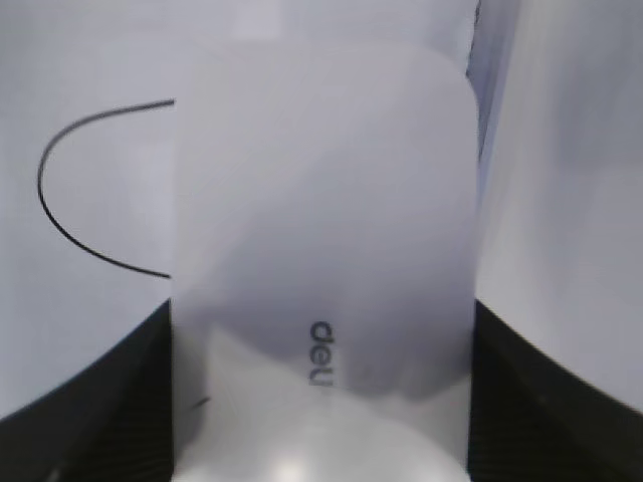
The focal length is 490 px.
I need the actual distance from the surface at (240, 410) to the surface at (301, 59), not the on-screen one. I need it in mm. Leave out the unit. 70
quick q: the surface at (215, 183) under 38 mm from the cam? no
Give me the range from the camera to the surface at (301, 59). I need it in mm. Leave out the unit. 94
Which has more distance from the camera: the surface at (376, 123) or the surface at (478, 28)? surface at (478, 28)
